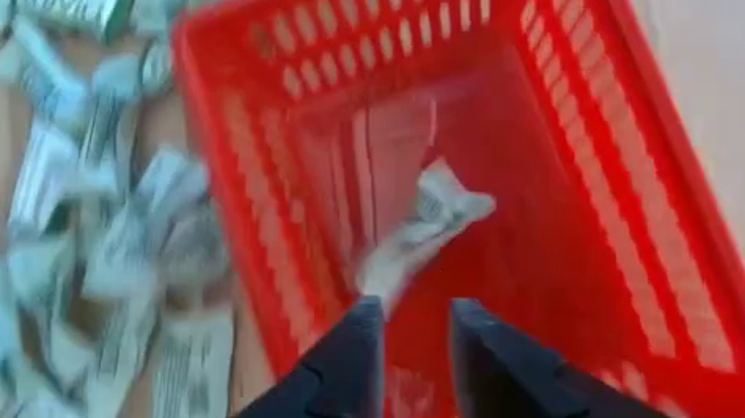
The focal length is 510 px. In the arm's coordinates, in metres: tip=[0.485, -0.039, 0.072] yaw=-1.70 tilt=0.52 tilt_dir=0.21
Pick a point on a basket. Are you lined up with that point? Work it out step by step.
Basket: pixel (679, 261)
Going straight down, the gripper lands at: (440, 309)
Gap right in the picture ≈ 0.065 m
Gap up in the picture ≈ 0.014 m
Picture right, in the arm's axes = (cos(yaw), sin(yaw)) = (cos(-1.70), sin(-1.70)) = (-0.129, -0.992)
Picture up, in the arm's axes = (-sin(yaw), cos(yaw)) = (0.992, -0.129)
Move = gap right × picture right + gap up × picture up = 0.065 × (-0.129, -0.992) + 0.014 × (0.992, -0.129) = (0.006, -0.066) m
New position = tip + move = (0.485, -0.039) + (0.006, -0.066) = (0.491, -0.105) m
Length of the move = √(0.006² + (-0.066)²) = 0.066 m
Lined up (within 0.02 m)? 0.066 ≥ 0.02, so no
